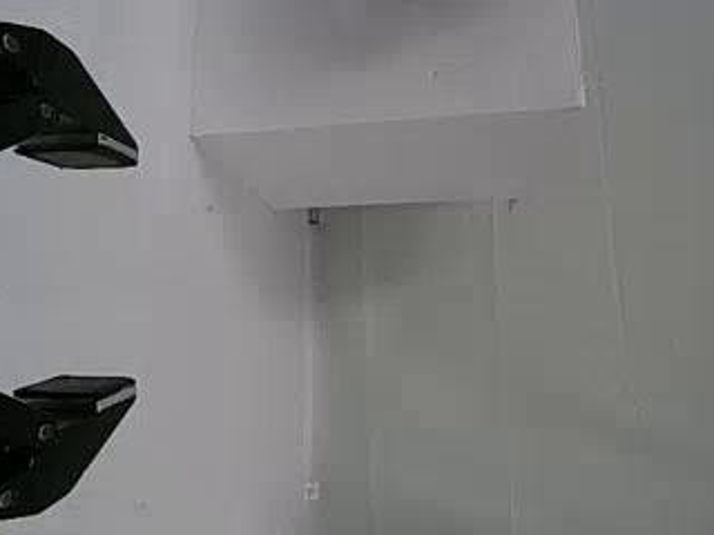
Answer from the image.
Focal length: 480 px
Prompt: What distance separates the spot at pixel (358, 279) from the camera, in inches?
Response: 40.2 in.

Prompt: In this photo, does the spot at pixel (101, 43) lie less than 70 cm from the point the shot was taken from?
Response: Yes

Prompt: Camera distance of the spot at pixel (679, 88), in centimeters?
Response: That's 102.1 cm.

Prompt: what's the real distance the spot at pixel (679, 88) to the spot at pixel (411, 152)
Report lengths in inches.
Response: Somewhere around 31.6 in.

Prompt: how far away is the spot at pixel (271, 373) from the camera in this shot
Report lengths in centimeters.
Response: Close to 75.5 cm.

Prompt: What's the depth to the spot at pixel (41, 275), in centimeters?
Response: The camera is 31.2 cm from the spot at pixel (41, 275).

